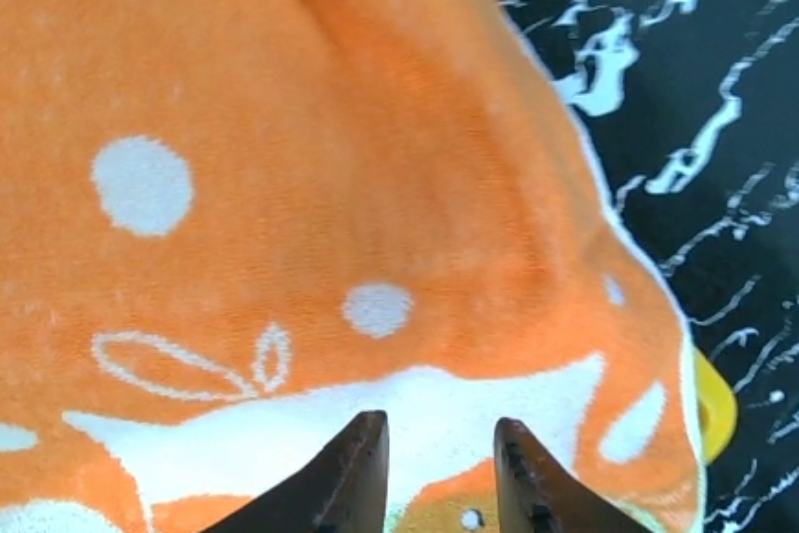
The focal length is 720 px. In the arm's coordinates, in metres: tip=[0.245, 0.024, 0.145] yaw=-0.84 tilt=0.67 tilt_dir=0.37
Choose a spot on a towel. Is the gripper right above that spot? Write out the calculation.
Towel: at (225, 175)
Going straight down, the gripper lands at: (387, 357)
Gap right in the image ≈ -0.042 m
Gap up in the image ≈ 0.049 m
Image right, in the arm's axes = (cos(yaw), sin(yaw)) = (cos(-0.84), sin(-0.84)) = (0.667, -0.745)
Image up, in the arm's axes = (-sin(yaw), cos(yaw)) = (0.745, 0.667)
Move = gap right × image right + gap up × image up = -0.042 × (0.667, -0.745) + 0.049 × (0.745, 0.667) = (0.008, 0.064) m
Target = tip + move = (0.245, 0.024) + (0.008, 0.064) = (0.253, 0.088) m
Distance to move = √(0.008² + 0.064²) = 0.064 m
Lined up (within 0.02 m)? 0.064 ≥ 0.02, so no
